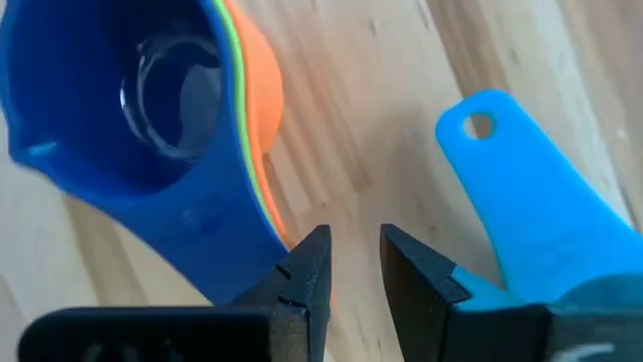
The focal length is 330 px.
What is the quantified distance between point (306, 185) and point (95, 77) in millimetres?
92

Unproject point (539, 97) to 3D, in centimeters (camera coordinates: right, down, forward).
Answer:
(8.5, -3.4, 13.1)

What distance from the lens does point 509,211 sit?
4.36 inches

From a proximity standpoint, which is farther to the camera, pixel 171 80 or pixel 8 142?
pixel 171 80

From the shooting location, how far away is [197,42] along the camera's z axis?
13.6 centimetres

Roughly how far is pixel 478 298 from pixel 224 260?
70 millimetres

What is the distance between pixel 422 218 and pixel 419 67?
0.07 metres

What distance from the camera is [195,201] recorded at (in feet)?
0.31

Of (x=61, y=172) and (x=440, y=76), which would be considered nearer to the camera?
(x=61, y=172)

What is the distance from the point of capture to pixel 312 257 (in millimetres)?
78

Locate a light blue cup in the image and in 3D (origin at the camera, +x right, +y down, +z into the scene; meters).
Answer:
(532, 221), at (0.069, 0.013, 0.109)

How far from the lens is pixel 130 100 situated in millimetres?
135

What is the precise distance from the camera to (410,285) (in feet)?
0.26

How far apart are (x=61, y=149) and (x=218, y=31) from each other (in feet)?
0.22

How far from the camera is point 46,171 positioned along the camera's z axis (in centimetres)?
9.7

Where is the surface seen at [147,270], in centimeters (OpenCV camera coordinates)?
(-9.6, 4.7, 17.1)

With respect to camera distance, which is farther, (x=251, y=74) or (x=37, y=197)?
(x=37, y=197)

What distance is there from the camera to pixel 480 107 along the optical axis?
117 millimetres
